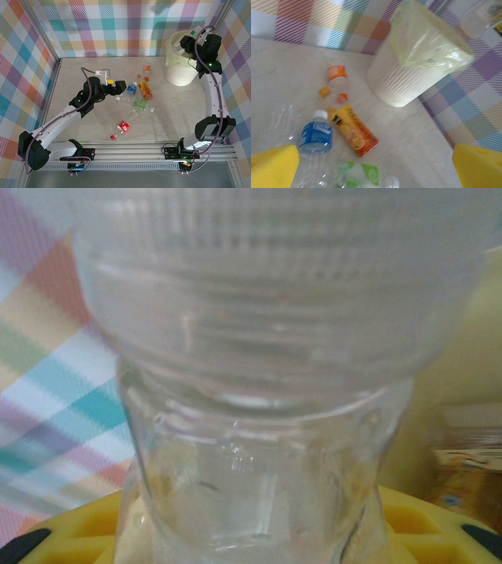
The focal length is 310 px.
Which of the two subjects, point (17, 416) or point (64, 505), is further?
point (64, 505)

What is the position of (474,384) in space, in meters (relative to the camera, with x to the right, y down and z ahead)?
(0.244, 0.008, 0.329)

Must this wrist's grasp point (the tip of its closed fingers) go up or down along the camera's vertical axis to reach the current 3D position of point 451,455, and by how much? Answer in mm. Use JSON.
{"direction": "down", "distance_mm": 48}

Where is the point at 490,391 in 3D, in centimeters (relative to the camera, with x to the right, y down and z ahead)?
(26.1, 1.5, 32.7)

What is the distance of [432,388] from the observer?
1.115ft

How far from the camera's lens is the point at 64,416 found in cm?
57.7

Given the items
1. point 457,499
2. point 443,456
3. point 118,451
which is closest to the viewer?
point 457,499

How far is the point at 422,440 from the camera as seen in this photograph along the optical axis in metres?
0.365

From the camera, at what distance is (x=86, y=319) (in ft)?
1.382

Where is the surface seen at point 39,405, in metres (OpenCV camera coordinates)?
(-0.379, 0.052, 0.557)

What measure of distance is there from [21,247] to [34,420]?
0.363m

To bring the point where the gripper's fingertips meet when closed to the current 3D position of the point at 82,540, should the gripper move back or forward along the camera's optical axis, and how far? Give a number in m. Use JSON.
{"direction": "back", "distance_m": 0.033}

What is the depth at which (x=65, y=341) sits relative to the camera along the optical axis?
1.480ft

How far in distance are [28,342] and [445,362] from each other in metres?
0.552

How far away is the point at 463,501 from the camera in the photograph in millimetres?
299

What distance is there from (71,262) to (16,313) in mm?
132

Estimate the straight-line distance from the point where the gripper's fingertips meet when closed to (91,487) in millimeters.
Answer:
818

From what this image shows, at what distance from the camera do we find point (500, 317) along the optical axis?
271mm

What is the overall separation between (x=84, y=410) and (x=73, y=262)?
0.960 ft

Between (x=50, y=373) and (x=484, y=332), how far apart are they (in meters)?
0.583

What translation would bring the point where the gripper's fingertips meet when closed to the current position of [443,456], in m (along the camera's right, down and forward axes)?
(0.213, 0.052, 0.241)

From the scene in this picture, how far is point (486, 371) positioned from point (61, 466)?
80.9 centimetres

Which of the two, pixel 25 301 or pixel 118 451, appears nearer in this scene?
pixel 25 301

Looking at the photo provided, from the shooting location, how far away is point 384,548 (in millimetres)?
58

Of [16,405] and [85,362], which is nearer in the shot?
[85,362]

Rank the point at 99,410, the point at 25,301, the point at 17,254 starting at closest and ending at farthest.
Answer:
the point at 17,254 → the point at 25,301 → the point at 99,410

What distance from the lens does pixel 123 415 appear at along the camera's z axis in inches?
22.16
